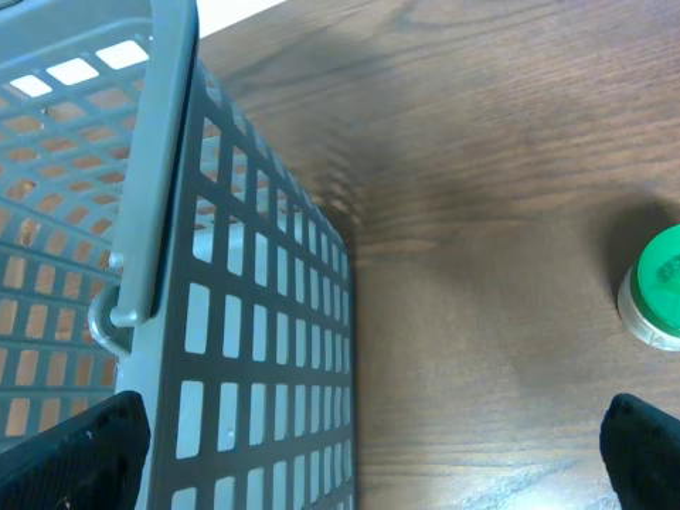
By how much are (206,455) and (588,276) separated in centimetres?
29.6

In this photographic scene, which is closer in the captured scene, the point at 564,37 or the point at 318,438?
the point at 318,438

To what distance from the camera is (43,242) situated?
1.282 feet

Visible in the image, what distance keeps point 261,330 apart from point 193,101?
0.10 m

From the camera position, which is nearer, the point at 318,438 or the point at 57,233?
the point at 318,438

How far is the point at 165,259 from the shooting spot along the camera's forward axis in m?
0.14

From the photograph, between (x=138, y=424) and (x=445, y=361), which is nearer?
(x=138, y=424)

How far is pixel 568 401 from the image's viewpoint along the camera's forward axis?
319 millimetres

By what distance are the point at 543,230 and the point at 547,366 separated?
107mm

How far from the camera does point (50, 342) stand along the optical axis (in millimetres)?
389

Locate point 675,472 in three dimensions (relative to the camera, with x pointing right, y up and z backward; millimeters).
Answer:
(53, -35, -68)

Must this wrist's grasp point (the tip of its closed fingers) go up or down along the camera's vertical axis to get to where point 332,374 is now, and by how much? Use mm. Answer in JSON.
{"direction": "down", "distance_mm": 46}

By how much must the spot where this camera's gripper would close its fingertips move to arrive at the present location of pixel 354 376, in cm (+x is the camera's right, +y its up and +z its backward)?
(0.6, -6.7, -28.9)

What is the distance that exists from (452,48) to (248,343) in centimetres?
36.9

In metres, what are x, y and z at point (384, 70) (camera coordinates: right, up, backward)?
(0.046, 0.188, -0.466)

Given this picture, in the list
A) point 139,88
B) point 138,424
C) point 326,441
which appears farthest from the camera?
point 326,441

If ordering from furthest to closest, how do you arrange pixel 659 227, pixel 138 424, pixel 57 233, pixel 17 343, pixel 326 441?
pixel 57 233, pixel 17 343, pixel 659 227, pixel 326 441, pixel 138 424

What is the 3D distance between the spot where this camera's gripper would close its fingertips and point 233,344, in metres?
0.12

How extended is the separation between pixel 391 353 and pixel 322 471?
12.9 centimetres

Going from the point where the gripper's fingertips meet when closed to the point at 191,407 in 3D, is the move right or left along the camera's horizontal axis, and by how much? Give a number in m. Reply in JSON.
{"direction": "left", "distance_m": 0.059}

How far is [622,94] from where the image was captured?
1.192ft

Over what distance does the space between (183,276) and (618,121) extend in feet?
1.19

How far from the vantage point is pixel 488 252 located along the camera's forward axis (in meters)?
0.37

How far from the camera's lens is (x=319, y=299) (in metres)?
0.30

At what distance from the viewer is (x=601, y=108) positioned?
0.37 metres

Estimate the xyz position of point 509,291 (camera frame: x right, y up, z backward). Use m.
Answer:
(0.135, -0.029, -0.357)

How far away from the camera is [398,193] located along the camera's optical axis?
0.42 m
